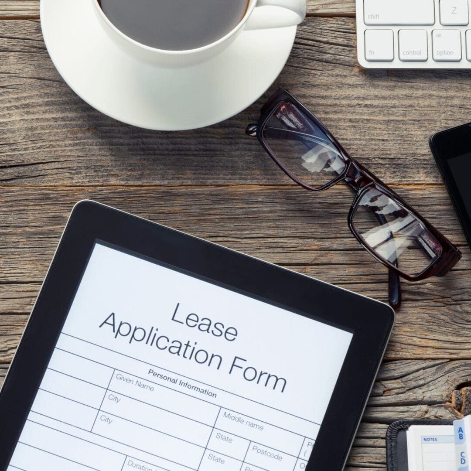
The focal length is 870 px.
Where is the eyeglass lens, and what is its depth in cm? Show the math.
Position in the image: (394, 233)
Endpoints: (359, 201), (430, 264)
Span in pixels = √((430 − 359)² + (264 − 201)²) = 95 px
Real span ≈ 5.3 cm
Depth = focal length × real span ÷ span in pixels = 870 × 5.3 ÷ 95 = 48.5 cm
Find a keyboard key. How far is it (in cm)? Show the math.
Position in the image: (413, 45)
Endpoints: (407, 29), (418, 60)
Span in pixels = √((418 − 407)² + (60 − 29)²) = 33 px
Real span ≈ 1.8 cm
Depth = focal length × real span ÷ span in pixels = 870 × 1.8 ÷ 33 = 47.5 cm
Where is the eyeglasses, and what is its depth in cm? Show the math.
Position in the image: (370, 199)
Endpoints: (264, 106), (441, 276)
Span in pixels = √((441 − 264)² + (276 − 106)²) = 245 px
Real span ≈ 13.7 cm
Depth = focal length × real span ÷ span in pixels = 870 × 13.7 ÷ 245 = 48.6 cm
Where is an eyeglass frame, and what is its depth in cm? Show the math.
Position in the image: (360, 188)
Endpoints: (264, 105), (443, 275)
Span in pixels = √((443 − 264)² + (275 − 105)²) = 247 px
Real span ≈ 13.6 cm
Depth = focal length × real span ÷ span in pixels = 870 × 13.6 ÷ 247 = 47.9 cm
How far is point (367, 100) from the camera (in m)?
0.491
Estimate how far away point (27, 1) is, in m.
0.485
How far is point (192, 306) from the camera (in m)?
0.456
